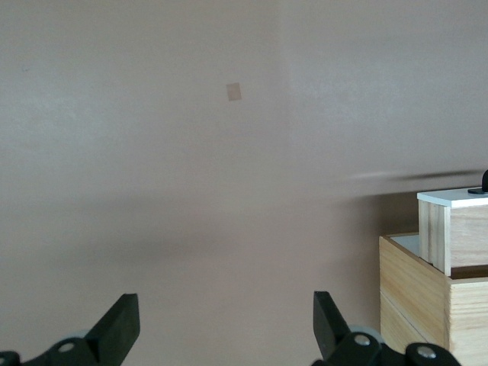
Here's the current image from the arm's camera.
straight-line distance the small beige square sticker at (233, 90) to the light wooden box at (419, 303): 46 cm.
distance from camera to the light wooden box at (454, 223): 46 cm.
